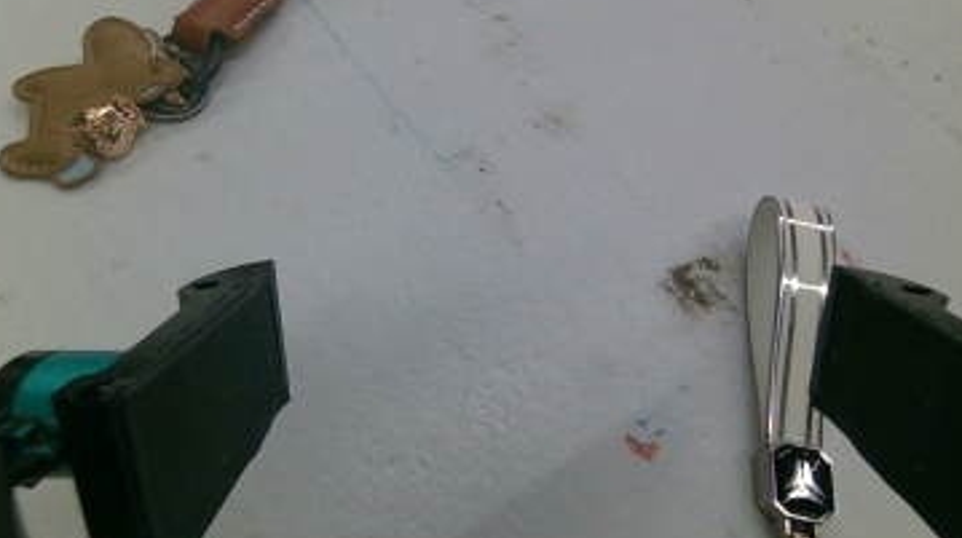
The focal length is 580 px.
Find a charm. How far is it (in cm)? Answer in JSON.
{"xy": [87, 97], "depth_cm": 16.9}
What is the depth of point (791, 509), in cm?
13.7
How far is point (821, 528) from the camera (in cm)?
14.4
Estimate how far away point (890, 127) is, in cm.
22.3
